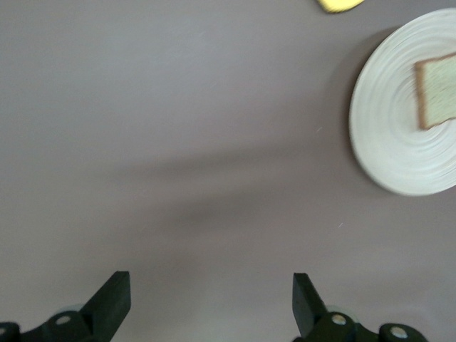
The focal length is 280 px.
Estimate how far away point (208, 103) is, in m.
0.435
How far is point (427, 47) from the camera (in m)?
0.462
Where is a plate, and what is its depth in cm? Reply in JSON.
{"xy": [399, 114], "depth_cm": 48.0}
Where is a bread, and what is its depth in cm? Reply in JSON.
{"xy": [438, 89], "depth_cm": 47.8}
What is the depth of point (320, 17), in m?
0.424
